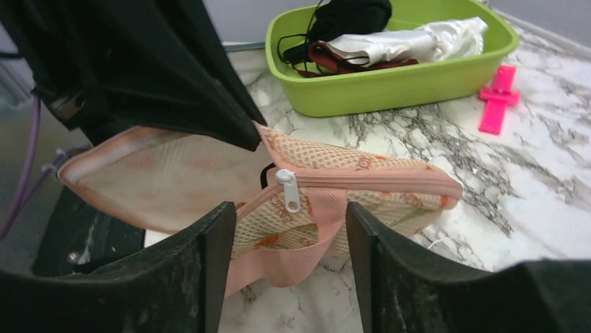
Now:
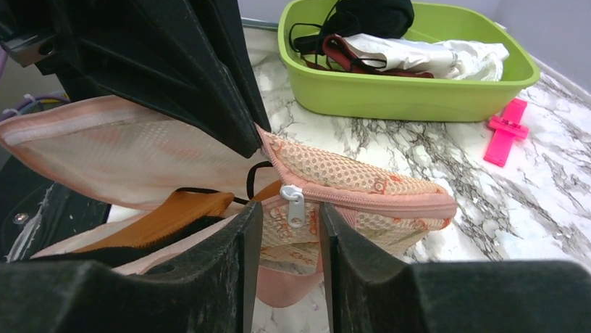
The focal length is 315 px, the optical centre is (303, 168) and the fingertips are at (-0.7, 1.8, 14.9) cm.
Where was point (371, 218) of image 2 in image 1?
[361, 194]
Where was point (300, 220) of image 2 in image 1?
[296, 204]
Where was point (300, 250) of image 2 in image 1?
[306, 235]
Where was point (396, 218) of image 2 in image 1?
[384, 192]
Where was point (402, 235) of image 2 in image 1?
[399, 211]
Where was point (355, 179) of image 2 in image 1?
[341, 160]
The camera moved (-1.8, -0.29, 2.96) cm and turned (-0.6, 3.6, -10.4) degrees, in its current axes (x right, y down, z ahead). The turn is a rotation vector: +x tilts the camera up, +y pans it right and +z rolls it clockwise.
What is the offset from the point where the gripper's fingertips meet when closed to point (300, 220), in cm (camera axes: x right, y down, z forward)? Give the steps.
Match in image 1: (296, 204)
Lens distortion: small
With the camera's turn undone = (296, 204) rotated by (0.6, -3.6, 10.4) degrees = (270, 197)
Parallax in x = 270 - 300 = -30 px
Pixels from centre = 270 - 303 = -33 px
Depth = (focal length * move right - pixels from centre * move ahead) / parallax = (315 * (-1.8) - (-33) * 2.96) / (-30) = (-567 - (-97.68)) / (-30) = -469.32 / (-30) = 15.6 cm
Right of the camera = (x - centre x) * depth / focal length = (300 - 303) * 15.6 / 315 = -0.1 cm
Down from the camera = (y - centre y) * depth / focal length = (220 - 168) * 15.6 / 315 = 2.6 cm
From the fingertips = (right, down, depth) - fingertips = (-0.1, 2.6, 15.6) - (-0.7, 1.8, 14.9) = (0.6, 0.8, 0.7) cm
Would closing now pinch that exact spot? maybe
